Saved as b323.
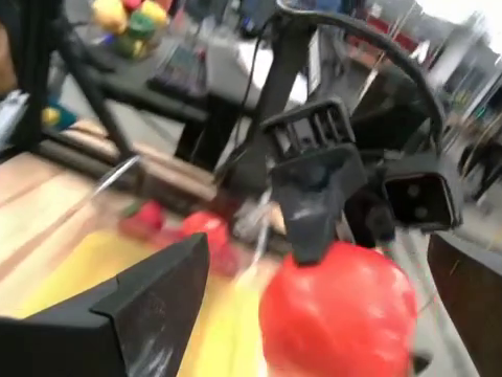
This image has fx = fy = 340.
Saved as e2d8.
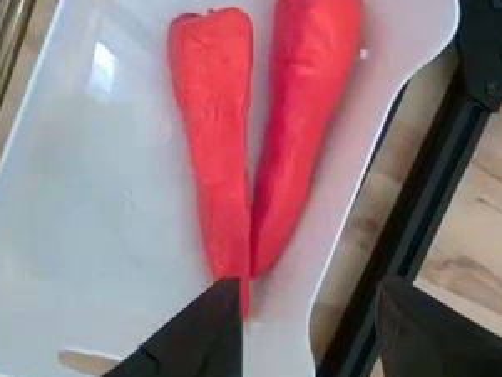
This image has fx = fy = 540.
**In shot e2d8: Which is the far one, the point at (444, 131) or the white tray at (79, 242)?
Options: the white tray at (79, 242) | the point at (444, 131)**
the point at (444, 131)

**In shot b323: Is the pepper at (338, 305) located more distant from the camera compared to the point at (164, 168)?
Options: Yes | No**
No

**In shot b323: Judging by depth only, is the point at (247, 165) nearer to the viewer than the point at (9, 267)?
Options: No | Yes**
No

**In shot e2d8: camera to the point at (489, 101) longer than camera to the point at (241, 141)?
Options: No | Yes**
Yes

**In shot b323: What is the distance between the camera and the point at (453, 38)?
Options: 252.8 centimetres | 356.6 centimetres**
356.6 centimetres

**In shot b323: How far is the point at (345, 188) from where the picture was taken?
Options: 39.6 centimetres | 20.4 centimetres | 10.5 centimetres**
20.4 centimetres

